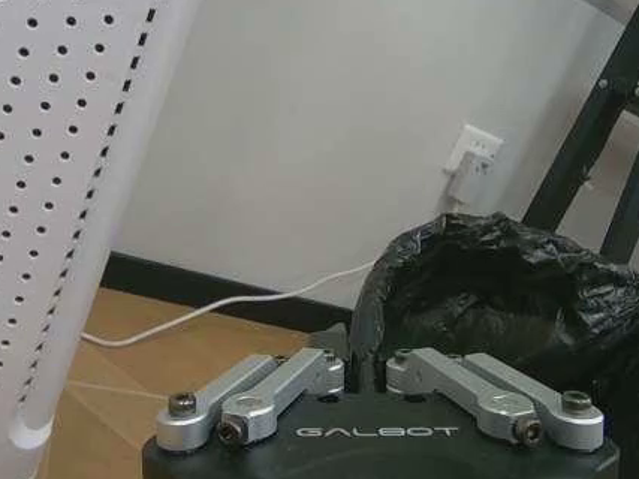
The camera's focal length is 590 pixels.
> What's the spatial distance between the surface at (575,229) and the surface at (151,9) in mm?
about 1005 mm
> Distance of the surface at (265,113) from the lens in mm?
about 859 mm
> the camera and the surface at (286,303) less than 400 mm apart? Answer yes or no.
no
> distance from the black liner at (566,289) to the surface at (532,346) in mm?
about 33 mm
> Work out which of the surface at (532,346) and the surface at (157,388) is closer to the camera.
the surface at (532,346)
> What margin of depth does the surface at (359,255) have over the black liner at (566,289) in mm?
about 728 mm
> Please tell me the depth of the surface at (151,9) as seen from the camera. Use mm.
about 321 mm
